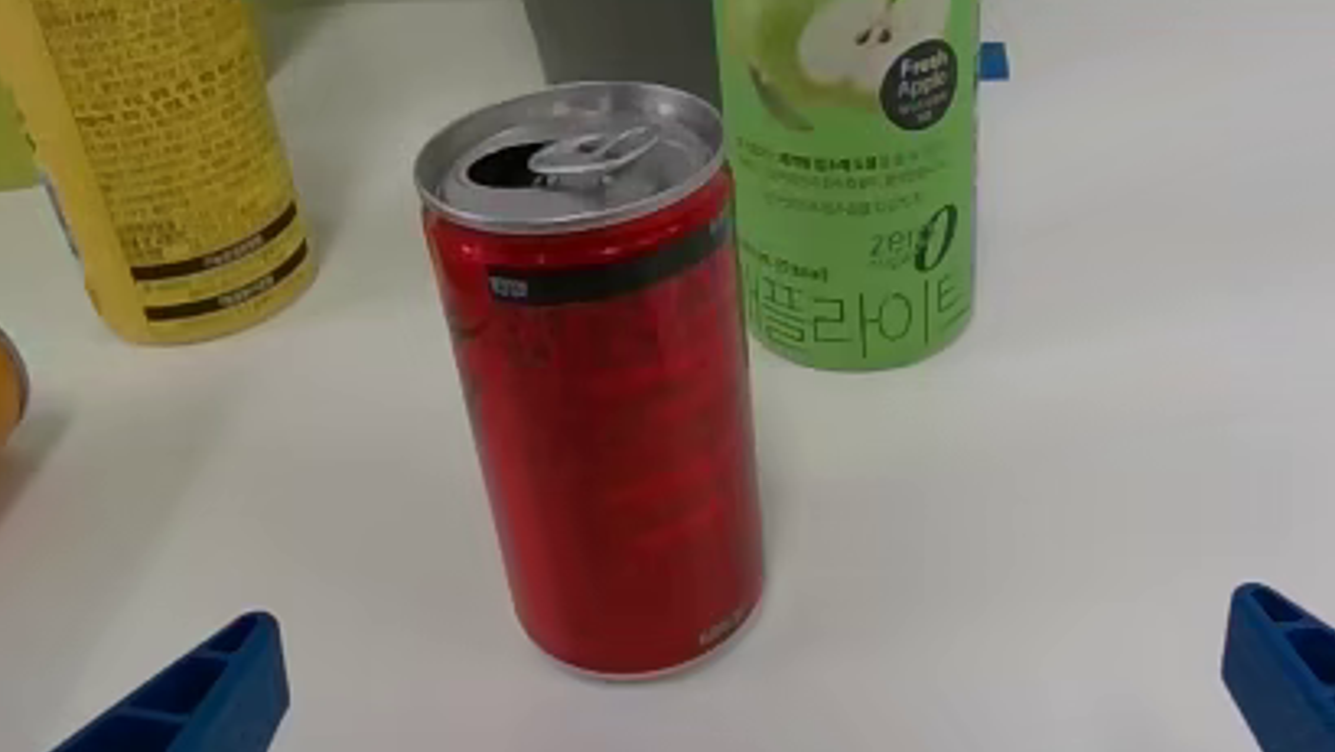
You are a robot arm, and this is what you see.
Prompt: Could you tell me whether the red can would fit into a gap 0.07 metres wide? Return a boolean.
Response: true

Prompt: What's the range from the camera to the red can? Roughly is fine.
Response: 0.21 metres

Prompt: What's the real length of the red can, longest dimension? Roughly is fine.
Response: 0.11 metres

